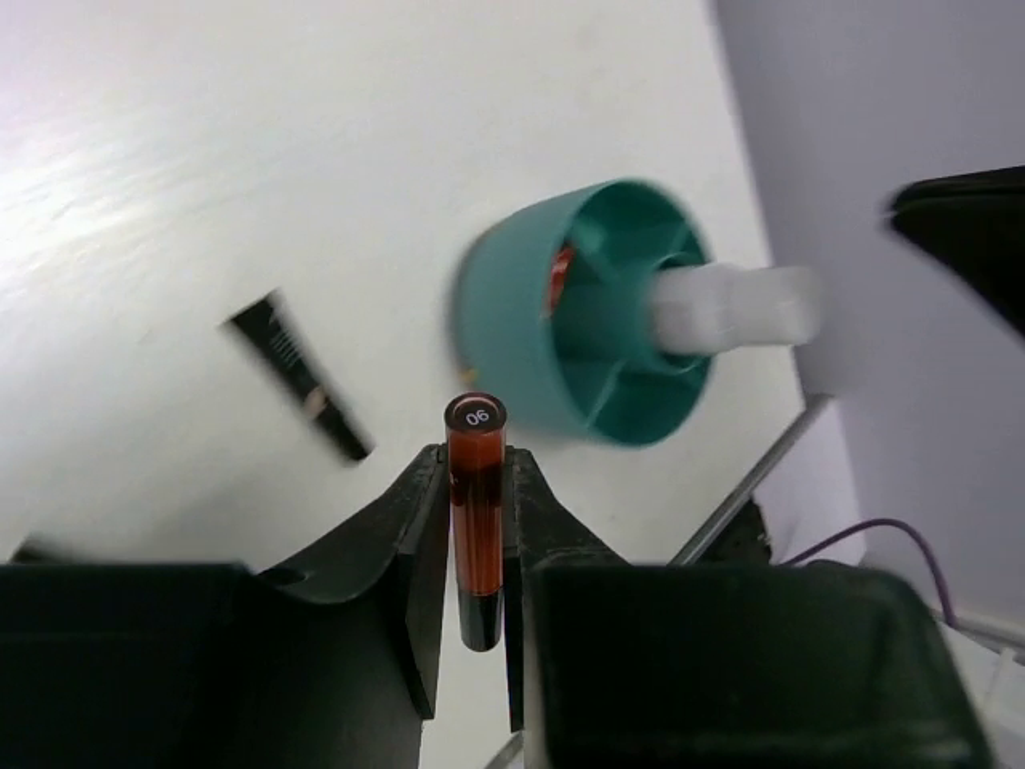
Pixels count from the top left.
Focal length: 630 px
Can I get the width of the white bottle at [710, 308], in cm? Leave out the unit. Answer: 4
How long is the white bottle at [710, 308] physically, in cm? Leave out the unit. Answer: 8
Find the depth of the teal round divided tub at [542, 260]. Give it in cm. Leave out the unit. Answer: 31
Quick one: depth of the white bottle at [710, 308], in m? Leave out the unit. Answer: 0.29
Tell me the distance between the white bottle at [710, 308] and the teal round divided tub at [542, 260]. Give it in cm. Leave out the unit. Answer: 8
